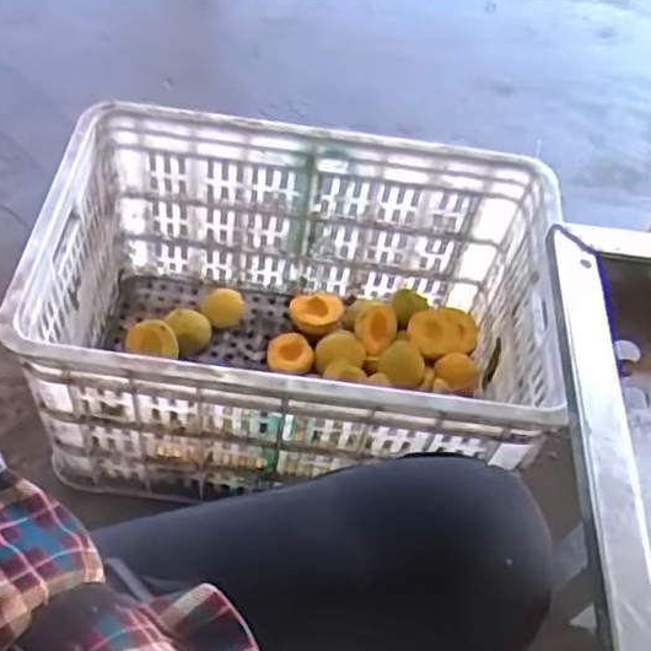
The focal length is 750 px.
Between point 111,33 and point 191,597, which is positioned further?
point 111,33

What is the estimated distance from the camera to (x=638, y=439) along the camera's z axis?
1.683ft

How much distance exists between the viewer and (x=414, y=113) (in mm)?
1509

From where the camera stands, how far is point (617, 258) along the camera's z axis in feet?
1.82

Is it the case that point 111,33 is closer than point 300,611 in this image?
No

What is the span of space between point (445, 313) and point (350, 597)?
64.4cm

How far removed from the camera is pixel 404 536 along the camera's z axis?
40.1 centimetres

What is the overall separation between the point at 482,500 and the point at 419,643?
0.305 feet

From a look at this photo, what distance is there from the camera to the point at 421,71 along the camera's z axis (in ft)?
4.72

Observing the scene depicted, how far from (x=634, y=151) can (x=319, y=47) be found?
615mm

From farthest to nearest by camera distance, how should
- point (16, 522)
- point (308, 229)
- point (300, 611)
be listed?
point (308, 229), point (300, 611), point (16, 522)

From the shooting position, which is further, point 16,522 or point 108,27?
point 108,27

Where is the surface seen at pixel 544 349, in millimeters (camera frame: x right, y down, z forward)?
(219, 27, 780)

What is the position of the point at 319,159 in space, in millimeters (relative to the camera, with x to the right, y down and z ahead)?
(-10, -191, 899)

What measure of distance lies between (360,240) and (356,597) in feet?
2.11

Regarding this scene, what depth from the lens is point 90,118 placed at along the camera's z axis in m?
0.83

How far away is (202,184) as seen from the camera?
94.1cm

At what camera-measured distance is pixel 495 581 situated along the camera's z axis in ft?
1.29

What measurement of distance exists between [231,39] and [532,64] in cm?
55.8

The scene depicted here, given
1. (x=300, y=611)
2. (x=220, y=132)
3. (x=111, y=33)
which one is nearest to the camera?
(x=300, y=611)

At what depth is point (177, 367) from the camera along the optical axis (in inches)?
25.63

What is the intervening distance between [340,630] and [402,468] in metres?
0.10

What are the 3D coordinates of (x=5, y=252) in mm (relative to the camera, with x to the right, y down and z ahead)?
(-473, -105, 1090)
